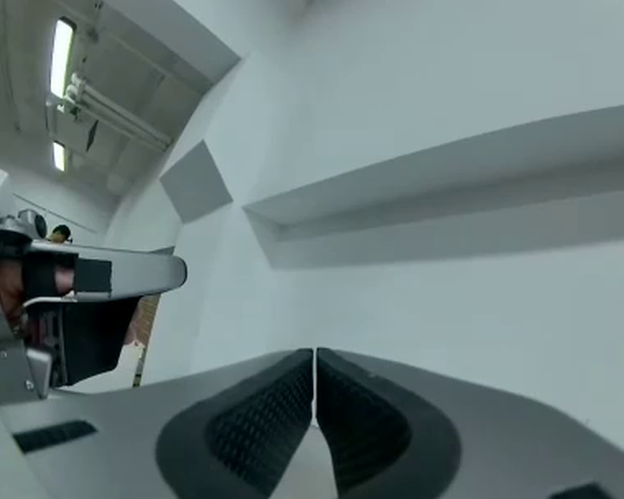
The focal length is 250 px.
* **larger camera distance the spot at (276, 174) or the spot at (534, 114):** The spot at (276, 174).
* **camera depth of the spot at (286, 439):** 9 cm.
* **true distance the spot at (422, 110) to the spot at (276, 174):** 39 cm.
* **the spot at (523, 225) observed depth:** 36 cm.
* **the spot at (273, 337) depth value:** 66 cm.
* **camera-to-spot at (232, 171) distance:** 68 cm.
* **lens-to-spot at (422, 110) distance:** 40 cm.
